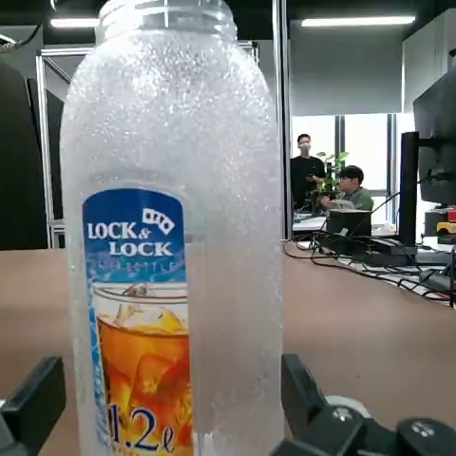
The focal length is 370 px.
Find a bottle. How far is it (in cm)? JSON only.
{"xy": [172, 168], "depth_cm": 11.6}
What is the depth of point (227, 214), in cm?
12.3
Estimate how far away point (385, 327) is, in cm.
46.4
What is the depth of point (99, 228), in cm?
12.1
